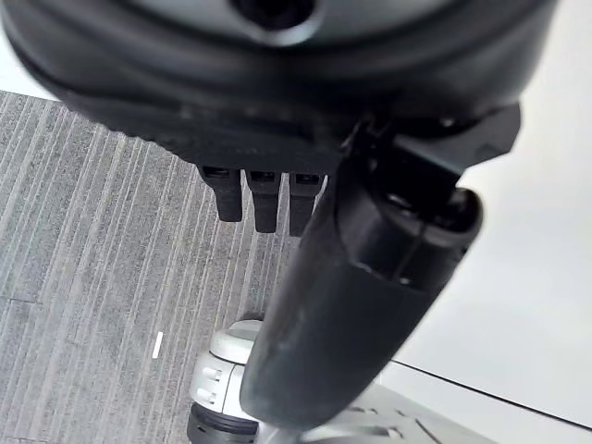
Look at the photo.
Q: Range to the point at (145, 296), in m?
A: Somewhere near 0.561 meters.
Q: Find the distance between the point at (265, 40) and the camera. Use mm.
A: It's roughly 39 millimeters from the lens.
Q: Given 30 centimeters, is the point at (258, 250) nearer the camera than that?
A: no
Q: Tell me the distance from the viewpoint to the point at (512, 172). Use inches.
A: I'd estimate 11.5 inches.
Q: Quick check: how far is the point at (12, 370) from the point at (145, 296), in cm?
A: They're about 25.6 centimeters apart.
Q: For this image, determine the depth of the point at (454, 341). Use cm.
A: Estimated at 33.9 centimeters.
